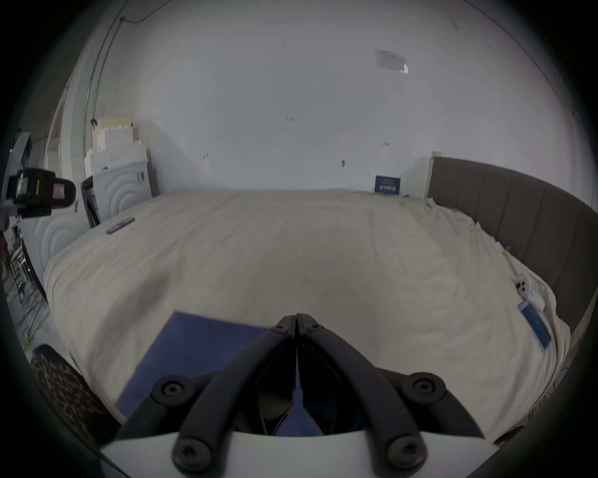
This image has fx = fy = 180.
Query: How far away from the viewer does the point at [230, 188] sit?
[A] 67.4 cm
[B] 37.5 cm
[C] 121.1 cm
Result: C
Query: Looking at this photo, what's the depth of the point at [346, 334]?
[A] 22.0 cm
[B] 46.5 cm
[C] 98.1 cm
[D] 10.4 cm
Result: A
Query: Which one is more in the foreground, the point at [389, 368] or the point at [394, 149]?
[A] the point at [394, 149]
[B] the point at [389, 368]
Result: B
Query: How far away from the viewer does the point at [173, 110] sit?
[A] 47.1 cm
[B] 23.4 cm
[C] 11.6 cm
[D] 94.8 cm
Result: D
